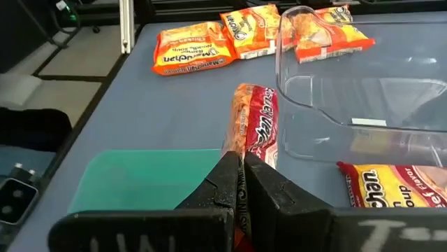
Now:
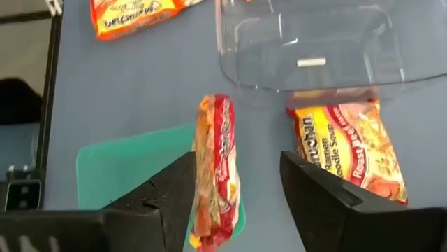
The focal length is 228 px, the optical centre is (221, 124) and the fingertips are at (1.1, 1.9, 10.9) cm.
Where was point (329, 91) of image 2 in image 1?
[398, 144]
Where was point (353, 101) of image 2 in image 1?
[432, 166]
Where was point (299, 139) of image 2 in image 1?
[360, 200]
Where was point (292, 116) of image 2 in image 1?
[347, 172]
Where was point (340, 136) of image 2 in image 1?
[420, 202]
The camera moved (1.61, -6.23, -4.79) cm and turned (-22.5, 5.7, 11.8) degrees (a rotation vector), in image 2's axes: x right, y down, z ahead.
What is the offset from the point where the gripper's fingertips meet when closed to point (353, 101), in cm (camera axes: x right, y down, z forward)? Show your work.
Match in image 1: (432, 166)
Lens distortion: small
Corrected for the turn = (432, 166) rotated by (22.5, -5.7, -11.8) degrees = (396, 36)
Parallax in y = 36 - 101 = -65 px
Pixels from centre = 36 - 124 = -88 px
Depth = (focal length × move down - pixels from centre × move ahead) / parallax = (228 × (-6.23) - (-88) × (-4.79)) / (-65) = (-1420.44 - 421.52) / (-65) = -1841.96 / (-65) = 28.3 cm
Right of the camera ≈ 16.6 cm
Down from the camera ≈ -2.9 cm
Offset = (right, down, depth) - fingertips = (16.6, -2.9, 28.3) - (1.1, 1.9, 10.9) = (15.5, -4.8, 17.4) cm
Between the fingers? no
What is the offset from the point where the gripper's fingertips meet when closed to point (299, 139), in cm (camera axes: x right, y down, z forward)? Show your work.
Match in image 1: (360, 200)
Lens distortion: small
Corrected for the turn = (360, 200) rotated by (22.5, -5.7, -11.8) degrees = (330, 82)
Parallax in y = 82 - 139 = -57 px
Pixels from centre = 82 - 124 = -42 px
Depth = (focal length × move down - pixels from centre × move ahead) / parallax = (228 × (-6.23) - (-42) × (-4.79)) / (-57) = (-1420.44 - 201.18) / (-57) = -1621.62 / (-57) = 28.4 cm
Right of the camera = (x - centre x) × depth / focal length = (299 - 221) × 28.4 / 228 = 9.7 cm
Down from the camera = (y - centre y) × depth / focal length = (139 - 124) × 28.4 / 228 = 1.9 cm
Offset = (right, down, depth) - fingertips = (9.7, 1.9, 28.4) - (1.1, 1.9, 10.9) = (8.6, 0.0, 17.5) cm
Between the fingers? no
